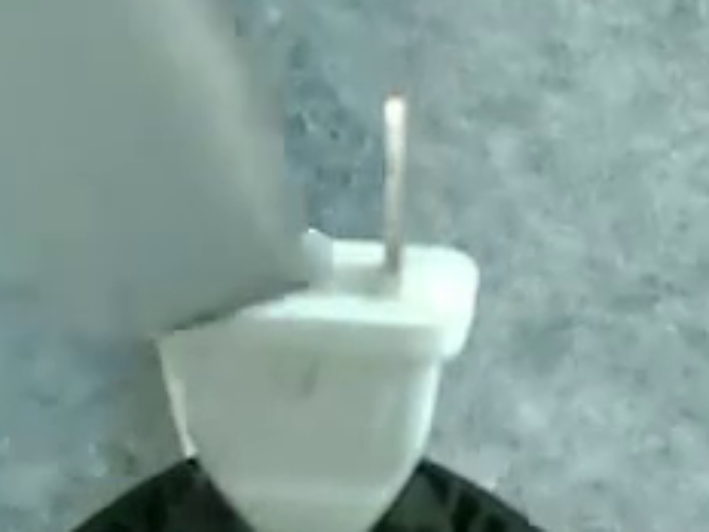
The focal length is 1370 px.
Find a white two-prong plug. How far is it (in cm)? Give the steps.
Location: (304, 392)
Edges: (176, 411), (404, 482)
Apparent span = √((404 − 176)² + (482 − 411)²) = 239 px
Real span ≈ 2.1 cm
Distance from the camera = focal length × real span ÷ apparent span = 1370 × 2.1 ÷ 239 = 12.0 cm
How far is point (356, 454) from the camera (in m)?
0.12
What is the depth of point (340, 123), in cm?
23.3
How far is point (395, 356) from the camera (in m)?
0.12
